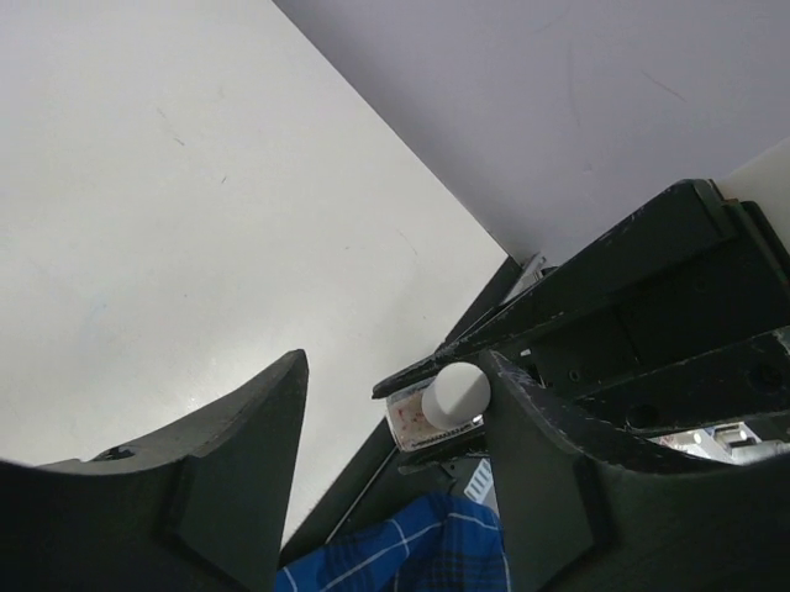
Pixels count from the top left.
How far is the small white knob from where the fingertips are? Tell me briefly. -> 23 millimeters.
